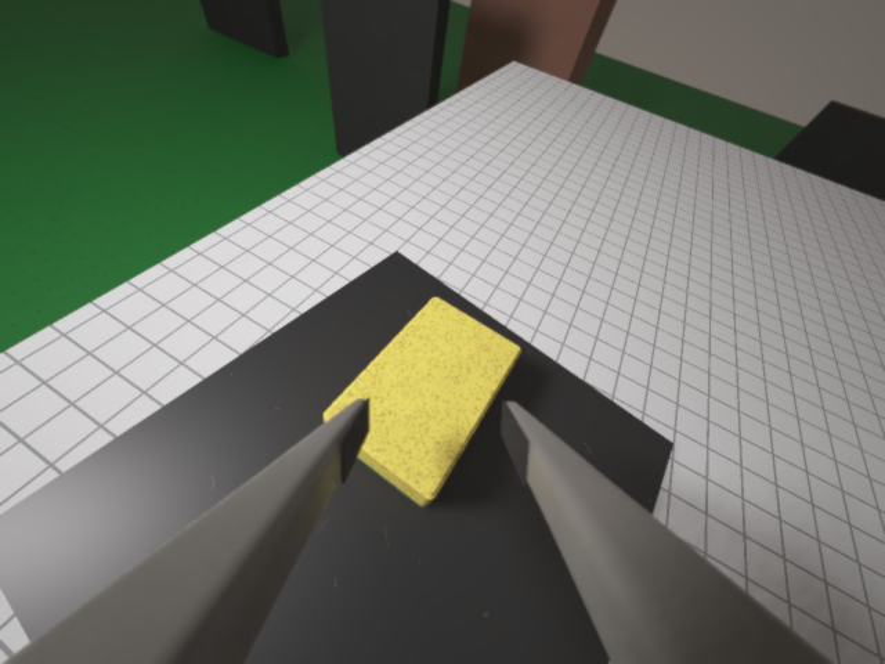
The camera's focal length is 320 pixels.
Determine the left-right offset of the sponge located at (x=427, y=397) from the fingertips. Report lengths in centimetres. 0.5 left
Tell me how much farther the gripper must advance to line up with the sponge located at (x=427, y=397). Report lengths in centimetres. 5.2
does the gripper's pointing line pass within 5cm of point (x=563, y=396)
Answer yes or no. No
sideways offset point (x=83, y=352) vs gripper
Report lengths in centimetres. 23.2 left
